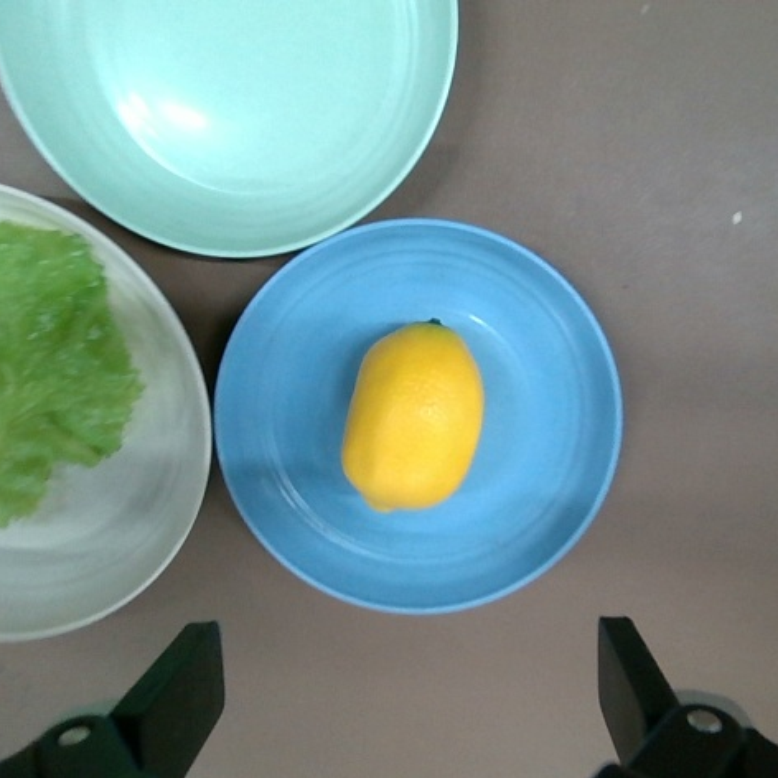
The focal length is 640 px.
The blue plate at pixel (562, 477), left or right of the fingertips, and how much? Measure in millimeters. Right by 70 mm
whats the distance to the lemon at pixel (412, 412) from the gripper fingers
Measure in millimeters. 124 mm
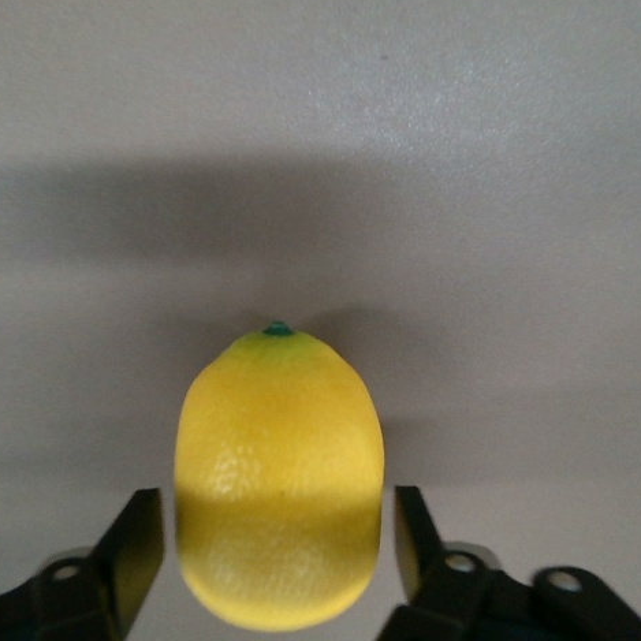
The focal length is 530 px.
The lemon at pixel (279, 477), left or right of the fingertips, and how much? Measure in millimeters. Right by 3 mm
